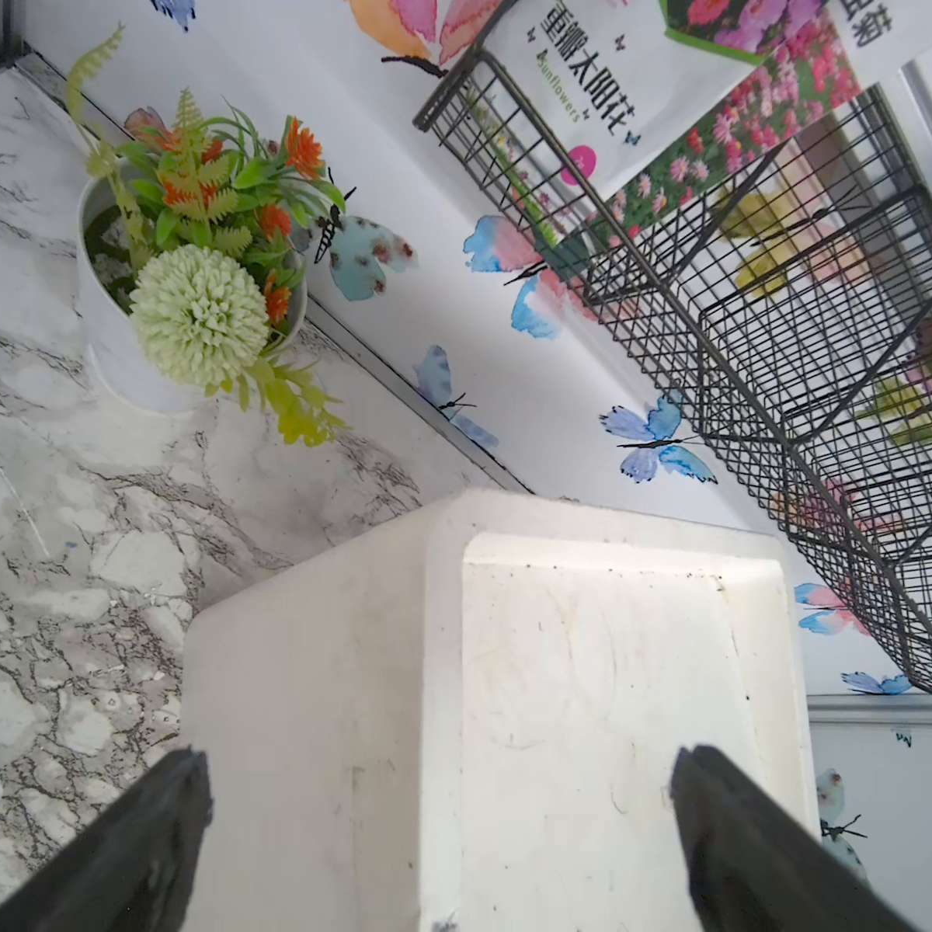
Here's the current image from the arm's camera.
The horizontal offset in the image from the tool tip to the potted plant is 12.1 cm to the left.
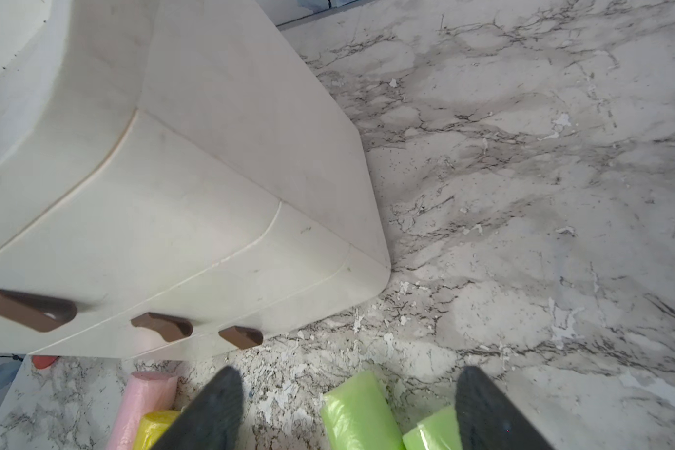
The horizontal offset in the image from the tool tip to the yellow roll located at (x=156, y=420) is 17.4 cm to the left.
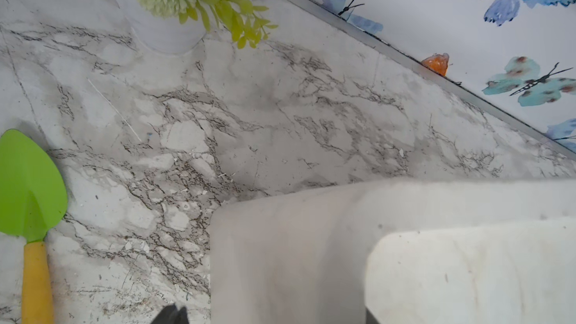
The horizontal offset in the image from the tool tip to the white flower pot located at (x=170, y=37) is 9.5 cm to the left.
